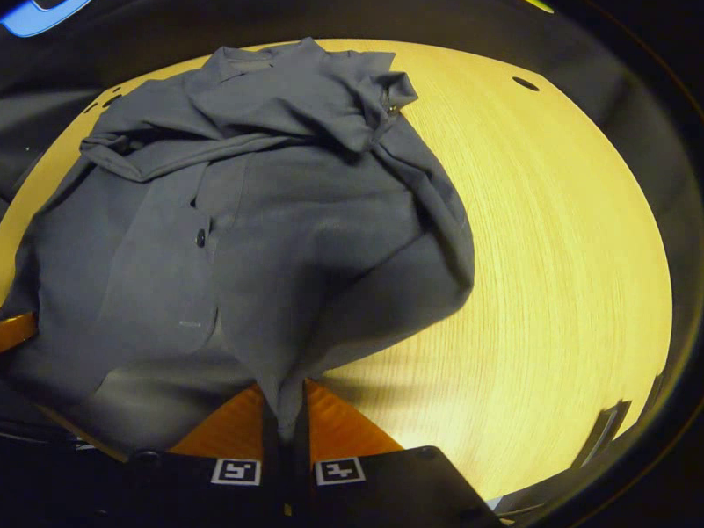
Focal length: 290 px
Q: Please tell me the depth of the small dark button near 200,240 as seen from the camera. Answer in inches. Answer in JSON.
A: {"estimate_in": 7.3}
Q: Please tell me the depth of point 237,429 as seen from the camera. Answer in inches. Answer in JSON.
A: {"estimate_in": 3.2}
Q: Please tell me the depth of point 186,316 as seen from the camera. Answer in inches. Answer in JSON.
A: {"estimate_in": 6.1}
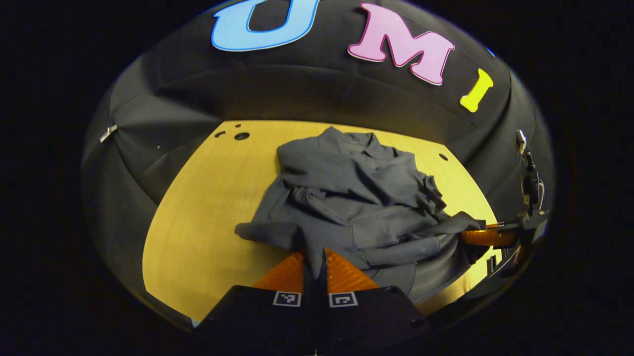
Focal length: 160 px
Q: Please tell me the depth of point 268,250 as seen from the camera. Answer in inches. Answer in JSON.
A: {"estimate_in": 9.4}
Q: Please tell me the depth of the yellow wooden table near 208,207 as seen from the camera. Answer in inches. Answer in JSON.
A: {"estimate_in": 11.1}
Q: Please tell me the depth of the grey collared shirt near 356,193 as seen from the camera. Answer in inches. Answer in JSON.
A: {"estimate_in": 11.8}
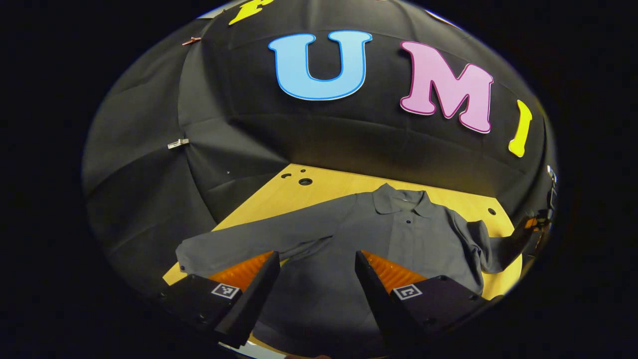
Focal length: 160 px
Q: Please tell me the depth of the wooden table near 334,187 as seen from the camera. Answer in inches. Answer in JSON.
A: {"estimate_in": 23.0}
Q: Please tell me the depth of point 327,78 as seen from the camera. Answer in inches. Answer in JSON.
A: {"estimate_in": 15.5}
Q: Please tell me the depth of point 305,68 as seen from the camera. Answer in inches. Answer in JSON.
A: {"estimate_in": 15.1}
